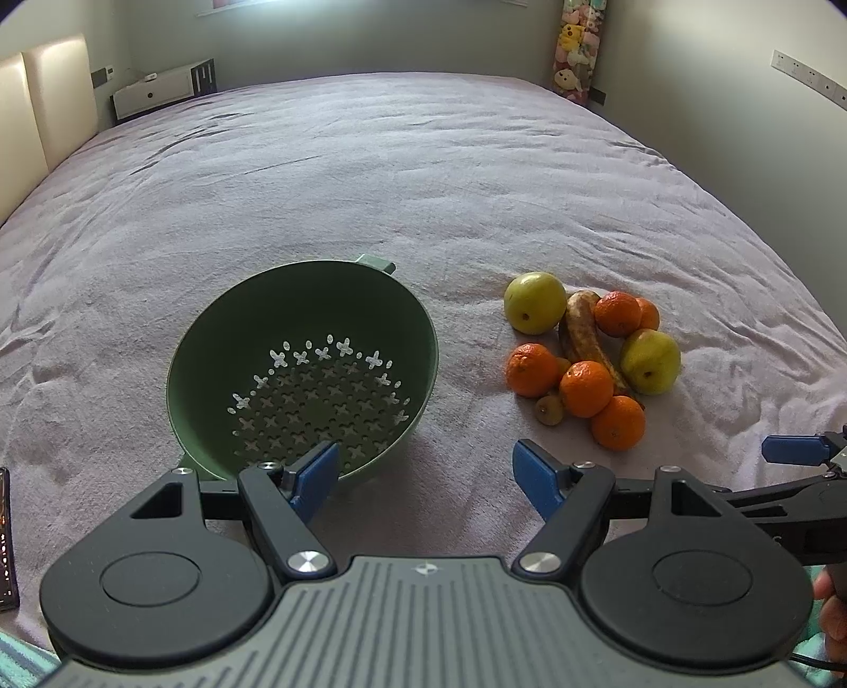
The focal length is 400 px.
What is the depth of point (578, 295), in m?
0.386
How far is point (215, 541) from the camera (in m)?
0.061
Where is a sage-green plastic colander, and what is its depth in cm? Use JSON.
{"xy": [310, 352], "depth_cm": 35.6}
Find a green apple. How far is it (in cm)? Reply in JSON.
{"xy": [533, 299], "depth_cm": 35.9}
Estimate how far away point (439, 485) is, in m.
0.283
